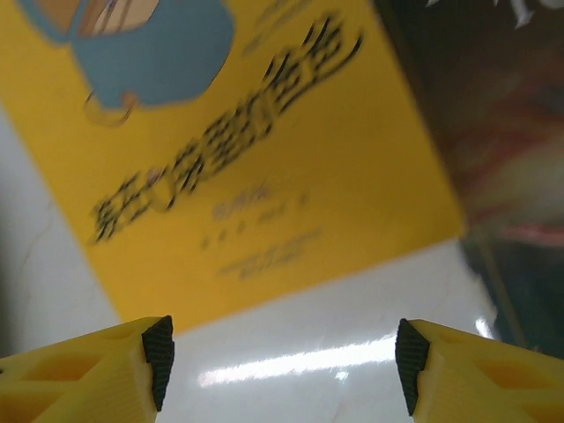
**Question:** Report the horizontal and vertical correction that brings the gripper in line with the flat yellow paperback book located at column 264, row 176.
**Answer:** Left 0.007 meters / up 0.027 meters.

**Question:** remaining TCP advance to the flat yellow paperback book located at column 264, row 176?
**Answer:** Approx. 0.049 meters.

**Question:** Calculate the end-effector-frame translation, excluding approach, that aligns the gripper with the dark-covered book located at column 511, row 132.
**Answer:** Right 0.078 meters / up 0.044 meters.

**Question:** What is the forward (approach-axis) distance from the jaw tips to the dark-covered book located at column 511, row 132?
**Answer:** Approx. 0.049 meters.

